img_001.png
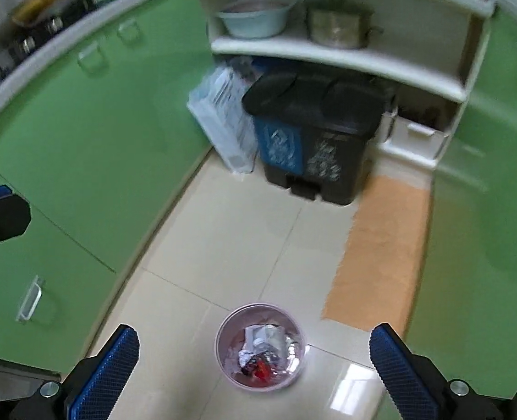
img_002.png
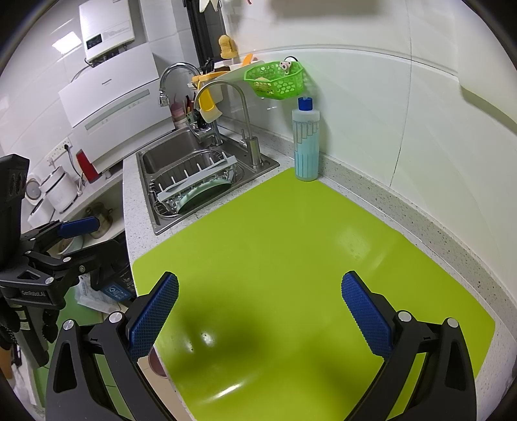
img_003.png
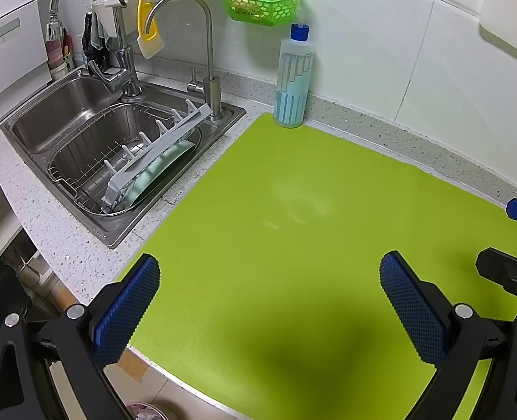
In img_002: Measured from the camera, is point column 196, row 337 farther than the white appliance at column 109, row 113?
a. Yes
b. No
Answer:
b
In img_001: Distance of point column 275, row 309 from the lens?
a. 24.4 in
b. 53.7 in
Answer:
a
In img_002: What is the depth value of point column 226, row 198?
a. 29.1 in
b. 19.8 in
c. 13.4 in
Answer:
b
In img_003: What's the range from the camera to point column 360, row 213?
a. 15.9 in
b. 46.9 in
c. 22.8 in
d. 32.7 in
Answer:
a
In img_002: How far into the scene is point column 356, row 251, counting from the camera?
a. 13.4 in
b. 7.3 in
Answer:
a
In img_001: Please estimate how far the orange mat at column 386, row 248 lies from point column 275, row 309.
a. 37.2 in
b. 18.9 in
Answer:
b
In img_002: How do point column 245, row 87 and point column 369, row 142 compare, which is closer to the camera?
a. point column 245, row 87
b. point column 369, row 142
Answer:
b
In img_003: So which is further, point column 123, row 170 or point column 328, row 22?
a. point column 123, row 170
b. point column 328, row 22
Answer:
b
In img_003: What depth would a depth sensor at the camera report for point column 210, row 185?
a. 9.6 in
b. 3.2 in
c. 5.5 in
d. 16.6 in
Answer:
d
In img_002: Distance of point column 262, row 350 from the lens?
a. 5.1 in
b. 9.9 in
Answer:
b
